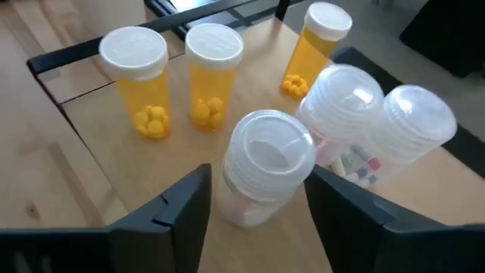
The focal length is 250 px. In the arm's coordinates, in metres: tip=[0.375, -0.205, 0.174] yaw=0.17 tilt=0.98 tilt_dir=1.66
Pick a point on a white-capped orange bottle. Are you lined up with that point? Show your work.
White-capped orange bottle: at (133, 54)
Where the gripper would land if it went straight down: (252, 206)
Offset right in the image ≈ -0.059 m
Offset up in the image ≈ 0.036 m
Image right, in the arm's axes = (cos(yaw), sin(yaw)) = (cos(0.17), sin(0.17)) = (0.986, 0.169)
Image up, in the arm's axes = (-sin(yaw), cos(yaw)) = (-0.169, 0.986)
Move = offset right × image right + offset up × image up = -0.059 × (0.986, 0.169) + 0.036 × (-0.169, 0.986) = (-0.064, 0.026) m
Goal = tip + move = (0.375, -0.205) + (-0.064, 0.026) = (0.311, -0.179) m
Distance to move = √((-0.064)² + 0.026²) = 0.069 m
Lined up (within 0.02 m)? 0.069 ≥ 0.02, so no
